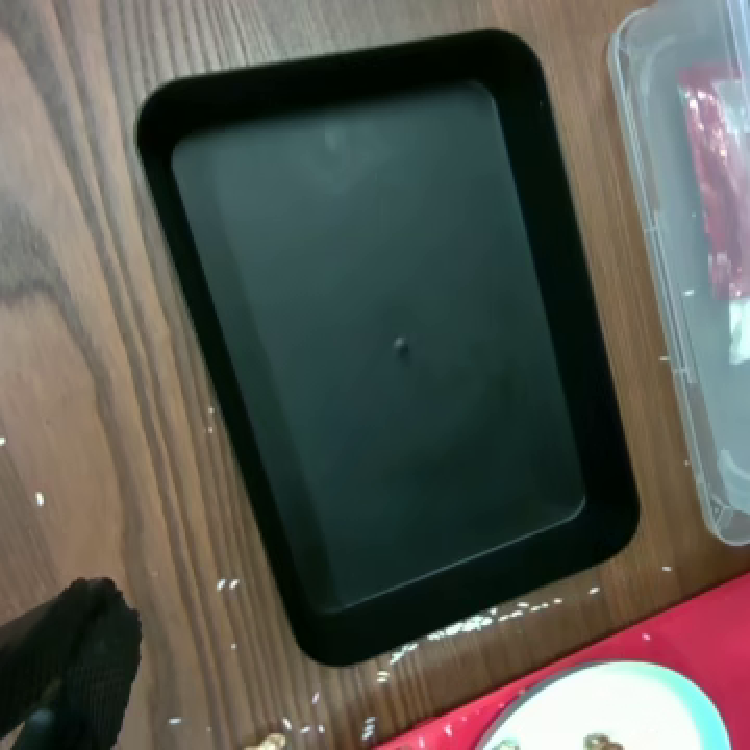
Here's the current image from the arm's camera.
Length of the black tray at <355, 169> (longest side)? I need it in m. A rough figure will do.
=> My estimate is 0.29 meters.
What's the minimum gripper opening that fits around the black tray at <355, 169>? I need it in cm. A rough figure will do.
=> 20 centimeters or so.
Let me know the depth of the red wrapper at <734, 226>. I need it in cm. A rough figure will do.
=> Close to 39 centimeters.
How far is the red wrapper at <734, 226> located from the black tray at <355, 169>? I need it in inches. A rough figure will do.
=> About 9 inches apart.
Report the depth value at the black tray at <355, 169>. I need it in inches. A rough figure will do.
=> Close to 13 inches.
